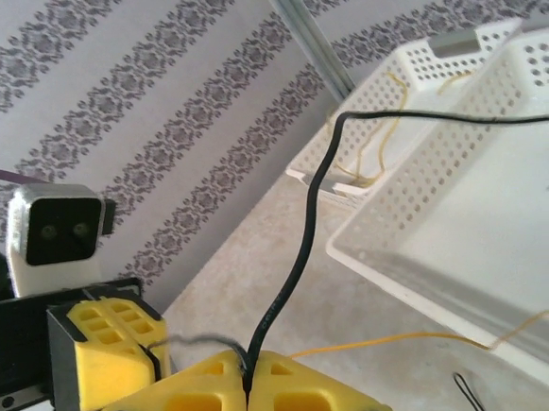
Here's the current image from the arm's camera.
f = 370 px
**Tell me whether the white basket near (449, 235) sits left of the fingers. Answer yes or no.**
no

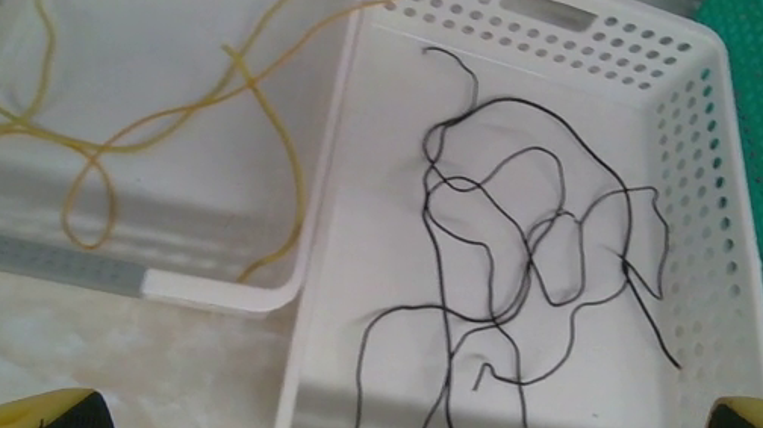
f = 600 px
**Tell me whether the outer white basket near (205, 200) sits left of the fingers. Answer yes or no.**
yes

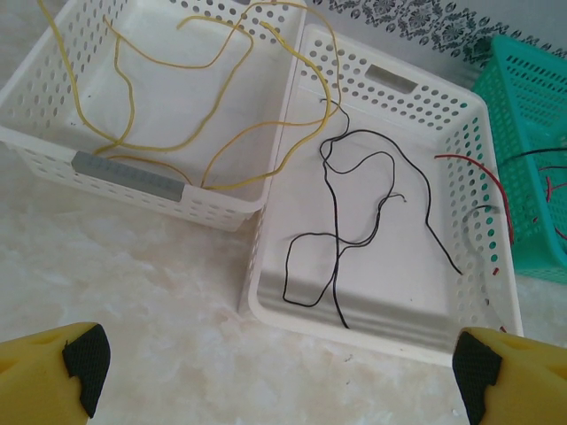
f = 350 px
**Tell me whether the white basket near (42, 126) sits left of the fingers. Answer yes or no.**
yes

